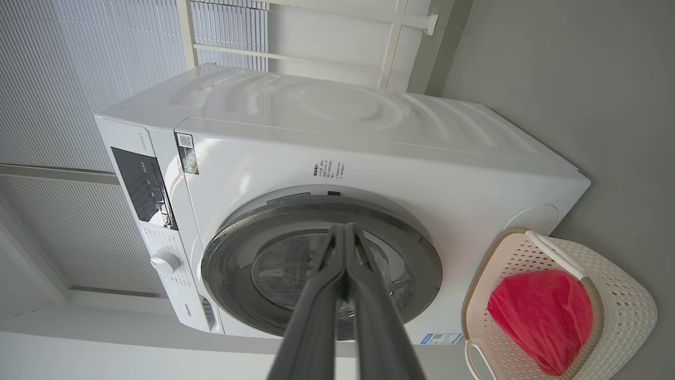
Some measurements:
Straight-line distance, the surface at (x=359, y=191) to the surface at (x=259, y=26): 1.000 metres.
When the surface at (x=259, y=26) and the surface at (x=532, y=118) are compared by distance to the camera, the closer is the surface at (x=532, y=118).
Along the optical axis, the surface at (x=432, y=23) is offset behind the surface at (x=359, y=191) by 0.548 metres.
The distance from the camera to the surface at (x=111, y=133) comes out to 0.396 metres.
The depth of the surface at (x=104, y=291) is 1.998 metres.
The camera is separated from the surface at (x=123, y=210) by 1.538 metres.
Going straight from the surface at (x=532, y=118) to the surface at (x=432, y=23) covers 0.619 metres.
Taking depth into account, the surface at (x=123, y=210) and the surface at (x=104, y=291) are 1.003 metres apart.
